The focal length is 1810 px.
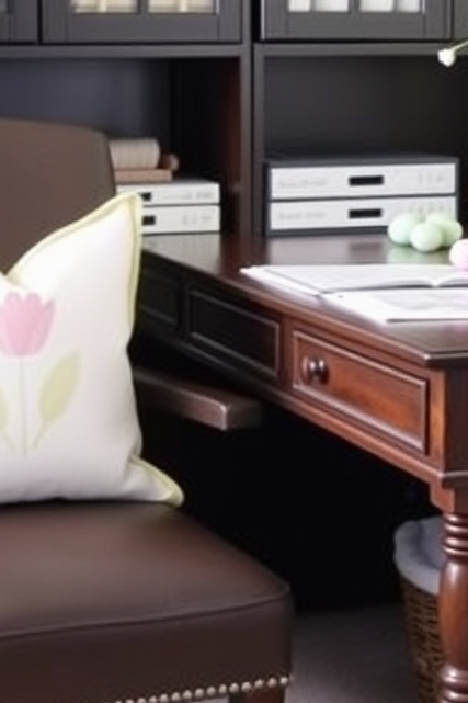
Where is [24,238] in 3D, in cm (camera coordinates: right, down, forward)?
(-30, -16, 258)

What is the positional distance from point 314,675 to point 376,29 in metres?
1.09

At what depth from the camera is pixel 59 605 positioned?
200 centimetres

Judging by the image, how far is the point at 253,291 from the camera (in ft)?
7.99

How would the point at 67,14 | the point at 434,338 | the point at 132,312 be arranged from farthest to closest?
1. the point at 67,14
2. the point at 132,312
3. the point at 434,338

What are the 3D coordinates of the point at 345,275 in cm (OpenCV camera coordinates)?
(15, -10, 245)

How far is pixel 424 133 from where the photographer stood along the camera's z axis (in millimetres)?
3406

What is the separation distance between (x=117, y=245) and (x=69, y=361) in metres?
0.18

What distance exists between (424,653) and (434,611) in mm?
92

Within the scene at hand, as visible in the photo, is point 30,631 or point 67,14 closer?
point 30,631

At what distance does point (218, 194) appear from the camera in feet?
10.0

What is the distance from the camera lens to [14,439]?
7.52 ft

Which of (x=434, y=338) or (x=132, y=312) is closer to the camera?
(x=434, y=338)

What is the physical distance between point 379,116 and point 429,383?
5.03ft

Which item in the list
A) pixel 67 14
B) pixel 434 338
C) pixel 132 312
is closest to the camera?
pixel 434 338

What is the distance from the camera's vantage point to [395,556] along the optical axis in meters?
3.01

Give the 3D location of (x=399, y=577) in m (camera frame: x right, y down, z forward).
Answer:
(0.28, 0.39, 3.14)

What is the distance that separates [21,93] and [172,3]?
37cm

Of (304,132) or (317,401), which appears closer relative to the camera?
(317,401)

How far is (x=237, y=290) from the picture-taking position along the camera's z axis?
2.49m

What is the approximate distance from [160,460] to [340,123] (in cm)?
71

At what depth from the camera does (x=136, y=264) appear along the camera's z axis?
7.93 ft

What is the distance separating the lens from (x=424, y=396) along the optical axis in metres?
1.95
